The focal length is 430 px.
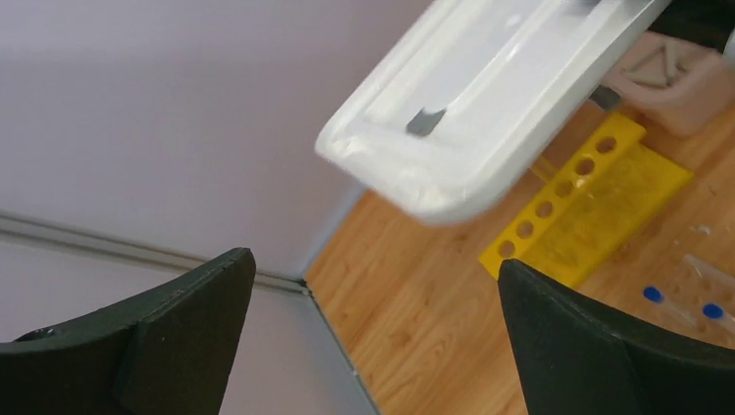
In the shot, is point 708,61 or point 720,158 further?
point 720,158

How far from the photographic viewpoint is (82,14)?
507mm

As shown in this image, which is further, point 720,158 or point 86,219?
point 86,219

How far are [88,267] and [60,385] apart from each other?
0.672 m

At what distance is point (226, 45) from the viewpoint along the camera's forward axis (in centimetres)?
60.0

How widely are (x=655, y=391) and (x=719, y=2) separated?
0.171m

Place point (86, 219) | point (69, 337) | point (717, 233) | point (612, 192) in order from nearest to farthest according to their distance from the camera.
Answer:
point (69, 337)
point (717, 233)
point (612, 192)
point (86, 219)

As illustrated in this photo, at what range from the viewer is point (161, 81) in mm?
587

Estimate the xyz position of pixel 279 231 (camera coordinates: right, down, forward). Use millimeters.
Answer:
(-168, 47, 822)

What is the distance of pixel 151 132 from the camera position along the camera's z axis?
61.7 centimetres

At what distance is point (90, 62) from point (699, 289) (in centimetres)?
75.3

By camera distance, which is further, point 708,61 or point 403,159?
point 708,61

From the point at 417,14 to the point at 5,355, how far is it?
2.467 ft

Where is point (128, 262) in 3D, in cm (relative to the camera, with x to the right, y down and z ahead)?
(-37.8, 8.7, 67.7)

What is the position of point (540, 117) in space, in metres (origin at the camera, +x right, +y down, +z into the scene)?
(0.076, -0.040, 0.186)

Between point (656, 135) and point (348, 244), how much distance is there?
1.727 ft

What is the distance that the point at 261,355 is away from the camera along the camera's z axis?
68.4cm

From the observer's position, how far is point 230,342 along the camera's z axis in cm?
13.1

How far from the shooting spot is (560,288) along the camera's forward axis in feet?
0.357

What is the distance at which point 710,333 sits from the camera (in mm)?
418

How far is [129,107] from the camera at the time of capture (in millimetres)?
585

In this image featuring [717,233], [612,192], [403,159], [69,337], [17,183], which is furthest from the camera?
[17,183]

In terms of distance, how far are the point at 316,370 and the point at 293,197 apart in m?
0.307
